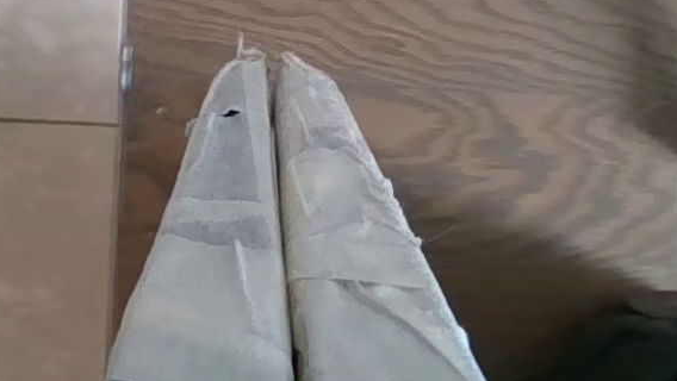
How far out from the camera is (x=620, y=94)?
0.646 meters

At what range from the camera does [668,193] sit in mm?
661

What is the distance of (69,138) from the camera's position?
1.899ft

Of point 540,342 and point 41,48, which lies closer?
point 41,48

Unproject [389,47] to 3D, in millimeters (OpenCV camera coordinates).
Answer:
(39, -113, 615)

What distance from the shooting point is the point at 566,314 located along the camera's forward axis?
66.2 cm

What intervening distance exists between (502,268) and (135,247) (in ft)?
0.957

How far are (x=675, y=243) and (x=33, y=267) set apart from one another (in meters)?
0.507

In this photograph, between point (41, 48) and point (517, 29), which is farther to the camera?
point (517, 29)

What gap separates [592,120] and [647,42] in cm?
7.5

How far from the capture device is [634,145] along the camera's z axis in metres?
0.652

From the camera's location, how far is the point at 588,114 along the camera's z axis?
0.644 m

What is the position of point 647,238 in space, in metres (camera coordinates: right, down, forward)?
(0.239, 0.036, 0.663)

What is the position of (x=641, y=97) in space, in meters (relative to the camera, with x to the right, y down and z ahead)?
(0.234, -0.075, 0.648)

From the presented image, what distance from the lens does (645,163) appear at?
65.5 cm

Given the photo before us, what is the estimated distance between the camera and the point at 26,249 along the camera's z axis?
1.905 ft

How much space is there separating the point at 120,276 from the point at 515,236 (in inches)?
12.36

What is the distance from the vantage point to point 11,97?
1.861 feet

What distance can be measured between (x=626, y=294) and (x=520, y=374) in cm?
10.5

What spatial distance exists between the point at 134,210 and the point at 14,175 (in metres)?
0.098
